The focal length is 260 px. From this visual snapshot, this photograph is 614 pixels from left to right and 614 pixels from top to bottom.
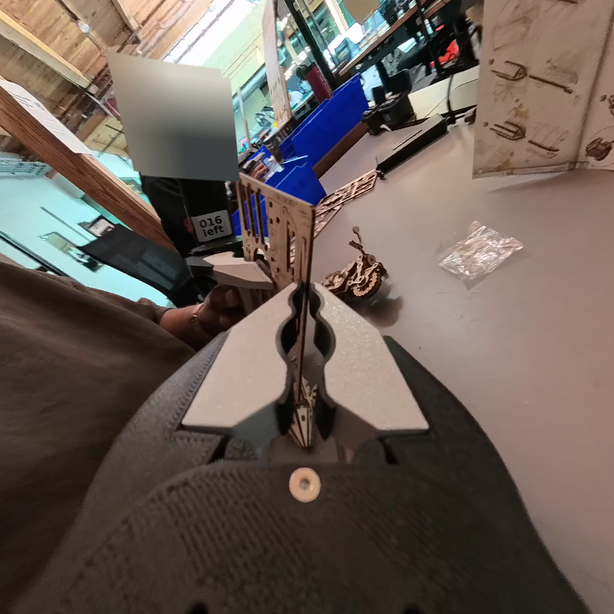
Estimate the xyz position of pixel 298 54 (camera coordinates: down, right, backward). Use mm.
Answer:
(-4808, -162, -4912)

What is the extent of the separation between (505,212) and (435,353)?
0.571ft

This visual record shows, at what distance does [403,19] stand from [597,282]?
248.5 cm

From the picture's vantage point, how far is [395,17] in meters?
1.878

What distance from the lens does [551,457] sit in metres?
0.141

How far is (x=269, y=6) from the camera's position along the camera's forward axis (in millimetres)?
986

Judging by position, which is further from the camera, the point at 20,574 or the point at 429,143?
the point at 429,143

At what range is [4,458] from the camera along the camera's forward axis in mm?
168

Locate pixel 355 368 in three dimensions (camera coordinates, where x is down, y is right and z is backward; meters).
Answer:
(0.019, 0.015, -0.080)

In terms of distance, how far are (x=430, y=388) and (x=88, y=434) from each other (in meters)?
0.269

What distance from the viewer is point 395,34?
1.924 m

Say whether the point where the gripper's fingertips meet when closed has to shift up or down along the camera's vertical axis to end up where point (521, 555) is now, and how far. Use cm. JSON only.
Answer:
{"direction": "down", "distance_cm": 5.7}

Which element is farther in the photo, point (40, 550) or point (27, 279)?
point (27, 279)

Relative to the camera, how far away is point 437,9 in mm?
1521

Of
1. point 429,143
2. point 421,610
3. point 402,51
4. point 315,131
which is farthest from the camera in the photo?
point 402,51

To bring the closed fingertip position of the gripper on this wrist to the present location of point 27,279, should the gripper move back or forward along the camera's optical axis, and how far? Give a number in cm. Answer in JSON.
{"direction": "forward", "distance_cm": 12.2}

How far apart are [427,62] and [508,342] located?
3.131 meters

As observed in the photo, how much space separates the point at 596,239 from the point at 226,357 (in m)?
0.279

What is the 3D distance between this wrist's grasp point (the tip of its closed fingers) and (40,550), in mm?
226

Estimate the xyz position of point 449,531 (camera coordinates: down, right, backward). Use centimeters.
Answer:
(3.8, 2.4, -4.4)

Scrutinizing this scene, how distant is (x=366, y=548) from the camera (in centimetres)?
4.2

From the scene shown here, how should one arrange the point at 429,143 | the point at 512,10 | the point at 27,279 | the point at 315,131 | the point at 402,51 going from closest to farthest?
the point at 512,10 → the point at 27,279 → the point at 429,143 → the point at 315,131 → the point at 402,51

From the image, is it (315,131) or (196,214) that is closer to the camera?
(196,214)

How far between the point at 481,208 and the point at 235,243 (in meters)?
0.276

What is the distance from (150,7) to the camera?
4276mm

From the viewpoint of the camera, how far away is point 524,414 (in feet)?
0.524

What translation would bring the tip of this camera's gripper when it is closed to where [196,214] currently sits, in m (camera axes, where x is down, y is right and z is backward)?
(-0.084, -0.117, -0.121)
